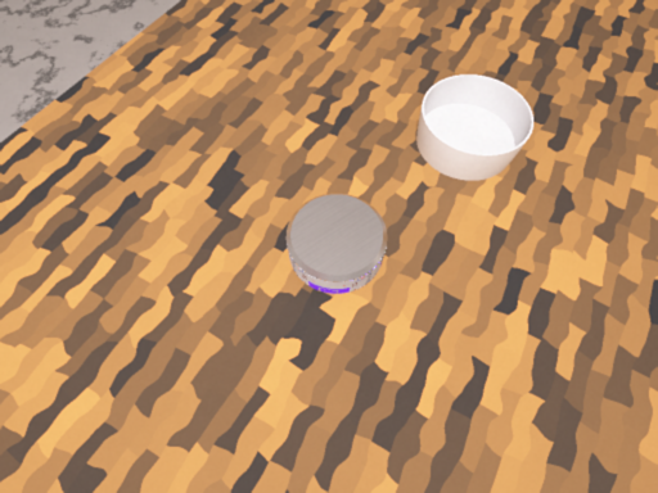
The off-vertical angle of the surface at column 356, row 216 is 90 degrees.
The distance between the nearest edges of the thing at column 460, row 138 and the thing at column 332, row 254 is 9.3 cm.
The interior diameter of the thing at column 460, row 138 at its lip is 10.3 cm.
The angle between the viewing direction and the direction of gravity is 27 degrees.
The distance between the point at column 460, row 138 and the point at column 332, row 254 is 20.4 cm.
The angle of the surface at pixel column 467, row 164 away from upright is 3 degrees.
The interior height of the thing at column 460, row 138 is 3.5 cm.
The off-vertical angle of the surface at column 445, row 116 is 90 degrees.
